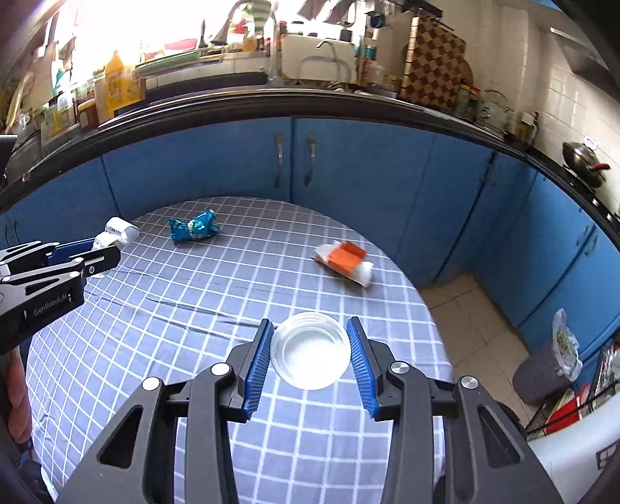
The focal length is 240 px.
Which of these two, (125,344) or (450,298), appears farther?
(450,298)

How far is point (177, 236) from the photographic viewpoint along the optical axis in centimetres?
30.4

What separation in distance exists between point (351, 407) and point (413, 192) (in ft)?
1.902

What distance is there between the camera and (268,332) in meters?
0.108

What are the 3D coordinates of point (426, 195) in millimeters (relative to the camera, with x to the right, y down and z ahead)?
(340, -201, 620)

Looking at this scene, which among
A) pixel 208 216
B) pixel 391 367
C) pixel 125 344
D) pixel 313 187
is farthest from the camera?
pixel 313 187

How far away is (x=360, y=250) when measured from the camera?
10.75 inches

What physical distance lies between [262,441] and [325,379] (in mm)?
110

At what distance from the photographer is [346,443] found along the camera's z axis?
0.514 feet

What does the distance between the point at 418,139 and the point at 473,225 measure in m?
0.573

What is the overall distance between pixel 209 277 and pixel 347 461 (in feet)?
0.815

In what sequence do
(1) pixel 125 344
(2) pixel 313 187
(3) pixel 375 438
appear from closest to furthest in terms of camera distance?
(3) pixel 375 438 < (1) pixel 125 344 < (2) pixel 313 187

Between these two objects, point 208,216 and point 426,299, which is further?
point 426,299

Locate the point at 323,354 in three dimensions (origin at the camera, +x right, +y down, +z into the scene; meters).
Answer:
(0.007, 0.046, 0.115)

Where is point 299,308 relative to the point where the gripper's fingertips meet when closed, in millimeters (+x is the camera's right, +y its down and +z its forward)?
(-13, 11, 124)

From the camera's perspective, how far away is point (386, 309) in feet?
0.848

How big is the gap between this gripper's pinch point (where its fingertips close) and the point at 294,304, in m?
0.129

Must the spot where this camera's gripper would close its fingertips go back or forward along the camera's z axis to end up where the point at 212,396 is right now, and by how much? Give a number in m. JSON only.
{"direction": "back", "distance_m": 0.068}

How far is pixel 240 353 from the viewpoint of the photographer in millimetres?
88

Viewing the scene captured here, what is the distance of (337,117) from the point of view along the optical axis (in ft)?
1.298

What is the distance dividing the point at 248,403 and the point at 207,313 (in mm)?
196

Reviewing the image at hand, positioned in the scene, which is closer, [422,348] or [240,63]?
[422,348]

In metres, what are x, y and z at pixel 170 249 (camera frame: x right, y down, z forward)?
(-0.202, -0.021, 0.303)

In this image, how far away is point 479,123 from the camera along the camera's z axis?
0.860 meters

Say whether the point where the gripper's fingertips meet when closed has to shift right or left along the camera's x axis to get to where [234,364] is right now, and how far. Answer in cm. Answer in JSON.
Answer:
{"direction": "left", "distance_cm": 3.0}

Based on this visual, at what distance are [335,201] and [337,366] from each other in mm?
467

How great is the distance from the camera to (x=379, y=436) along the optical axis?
0.526ft
